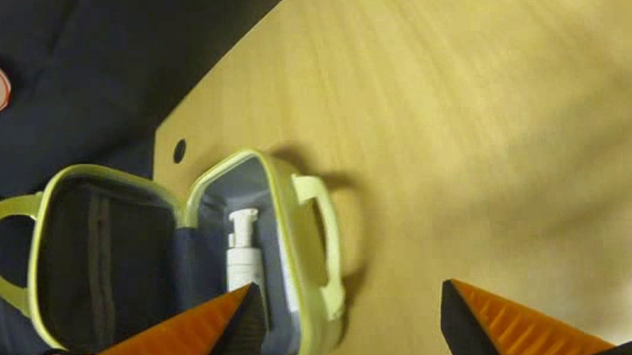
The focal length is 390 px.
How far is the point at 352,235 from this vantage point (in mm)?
411

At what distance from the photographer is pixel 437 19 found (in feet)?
1.244

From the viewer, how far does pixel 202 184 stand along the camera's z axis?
1.779 ft

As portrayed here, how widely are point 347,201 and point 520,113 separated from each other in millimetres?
214

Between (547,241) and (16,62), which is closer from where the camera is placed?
(547,241)

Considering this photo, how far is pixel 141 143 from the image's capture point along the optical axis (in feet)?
2.751

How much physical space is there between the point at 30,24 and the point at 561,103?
70.0 cm

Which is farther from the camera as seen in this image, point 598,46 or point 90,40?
point 90,40

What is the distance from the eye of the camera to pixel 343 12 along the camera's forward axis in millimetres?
485

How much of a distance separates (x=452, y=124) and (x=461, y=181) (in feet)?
0.215

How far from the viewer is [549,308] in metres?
0.256

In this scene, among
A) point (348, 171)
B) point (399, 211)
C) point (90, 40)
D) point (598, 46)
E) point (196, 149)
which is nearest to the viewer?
point (598, 46)

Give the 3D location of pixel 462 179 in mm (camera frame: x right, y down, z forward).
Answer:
(135, 5, 335)

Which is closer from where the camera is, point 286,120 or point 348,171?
point 348,171

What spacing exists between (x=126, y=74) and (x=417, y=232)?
1.886 feet

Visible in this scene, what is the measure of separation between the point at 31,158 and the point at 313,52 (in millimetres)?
702

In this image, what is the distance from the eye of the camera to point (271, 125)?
1.809 feet

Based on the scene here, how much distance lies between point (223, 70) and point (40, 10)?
36.6 centimetres

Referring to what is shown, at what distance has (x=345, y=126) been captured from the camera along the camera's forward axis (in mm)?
451

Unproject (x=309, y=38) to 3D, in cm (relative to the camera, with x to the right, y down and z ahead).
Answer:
(-1.1, -23.0, 52.5)

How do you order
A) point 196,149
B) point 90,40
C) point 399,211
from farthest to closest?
1. point 196,149
2. point 90,40
3. point 399,211

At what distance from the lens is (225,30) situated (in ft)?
1.972

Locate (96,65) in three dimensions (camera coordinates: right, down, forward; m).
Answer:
(-0.389, -0.205, 0.561)
